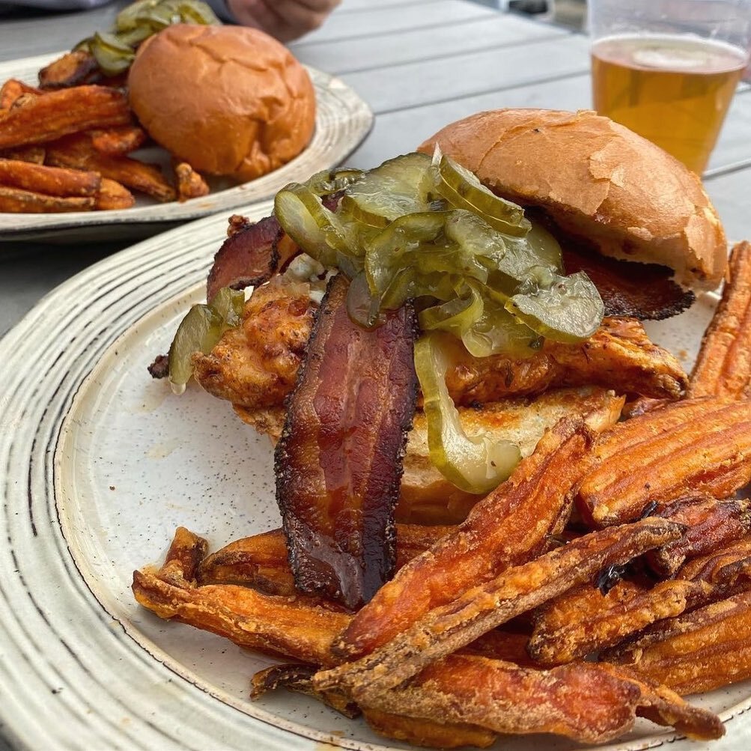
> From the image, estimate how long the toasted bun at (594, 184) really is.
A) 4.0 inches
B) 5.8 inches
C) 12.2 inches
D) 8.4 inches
A)
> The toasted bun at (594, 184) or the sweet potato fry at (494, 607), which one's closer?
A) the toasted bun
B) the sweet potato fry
B)
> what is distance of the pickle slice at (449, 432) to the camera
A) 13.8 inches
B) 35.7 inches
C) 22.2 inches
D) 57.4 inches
A)
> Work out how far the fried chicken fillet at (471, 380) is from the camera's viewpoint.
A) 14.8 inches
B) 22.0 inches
A)
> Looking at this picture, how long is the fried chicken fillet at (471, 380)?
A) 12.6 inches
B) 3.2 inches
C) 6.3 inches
C)
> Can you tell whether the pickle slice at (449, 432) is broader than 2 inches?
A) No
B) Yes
A)
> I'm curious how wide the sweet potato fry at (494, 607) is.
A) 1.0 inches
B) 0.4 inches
B)
